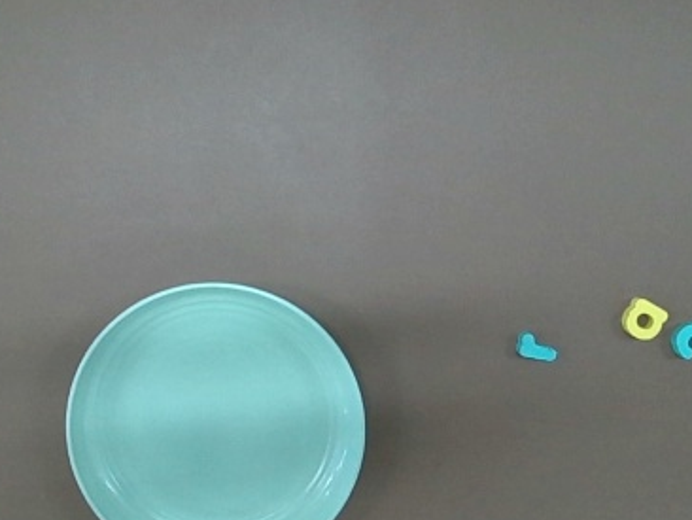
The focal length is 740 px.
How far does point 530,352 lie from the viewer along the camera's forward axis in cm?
50.9

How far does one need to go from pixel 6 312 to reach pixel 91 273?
6.5cm

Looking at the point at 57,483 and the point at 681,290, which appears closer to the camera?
the point at 57,483

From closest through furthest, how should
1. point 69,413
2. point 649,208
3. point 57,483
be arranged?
point 69,413 → point 57,483 → point 649,208

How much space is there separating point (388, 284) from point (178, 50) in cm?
20.8

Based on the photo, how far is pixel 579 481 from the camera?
0.525m

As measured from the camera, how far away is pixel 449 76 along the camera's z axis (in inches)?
19.49

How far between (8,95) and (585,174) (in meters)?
0.385

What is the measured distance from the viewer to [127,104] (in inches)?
18.61

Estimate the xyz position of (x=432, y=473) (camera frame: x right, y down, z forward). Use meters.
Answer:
(0.058, 0.148, 0.513)

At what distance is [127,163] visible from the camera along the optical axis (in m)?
0.475

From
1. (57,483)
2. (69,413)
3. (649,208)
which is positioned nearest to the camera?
(69,413)

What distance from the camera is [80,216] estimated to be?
0.474m

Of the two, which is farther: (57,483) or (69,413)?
(57,483)

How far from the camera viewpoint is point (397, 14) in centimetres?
48.9

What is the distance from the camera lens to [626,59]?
507 mm

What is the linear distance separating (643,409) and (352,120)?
281 mm

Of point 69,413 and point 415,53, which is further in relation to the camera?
point 415,53

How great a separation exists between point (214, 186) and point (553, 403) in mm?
274

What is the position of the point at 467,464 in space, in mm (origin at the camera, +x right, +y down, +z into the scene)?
(83, 142, 516)

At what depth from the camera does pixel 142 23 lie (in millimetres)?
470

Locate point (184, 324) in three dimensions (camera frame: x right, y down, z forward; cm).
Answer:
(-10.8, 4.3, 48.1)

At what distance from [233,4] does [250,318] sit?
0.205 meters
